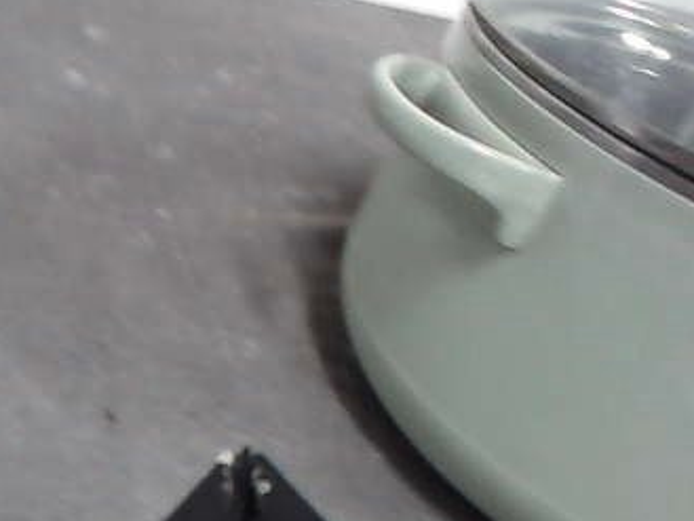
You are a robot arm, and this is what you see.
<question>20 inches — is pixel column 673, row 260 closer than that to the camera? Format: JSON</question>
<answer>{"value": true}</answer>
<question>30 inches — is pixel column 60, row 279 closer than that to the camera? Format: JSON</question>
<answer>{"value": true}</answer>
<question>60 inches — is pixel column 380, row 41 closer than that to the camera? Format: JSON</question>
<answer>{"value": true}</answer>
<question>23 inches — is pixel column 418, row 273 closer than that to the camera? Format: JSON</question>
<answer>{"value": true}</answer>
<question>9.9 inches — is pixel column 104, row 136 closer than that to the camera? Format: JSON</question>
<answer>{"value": false}</answer>
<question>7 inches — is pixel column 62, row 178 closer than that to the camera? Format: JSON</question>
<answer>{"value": false}</answer>
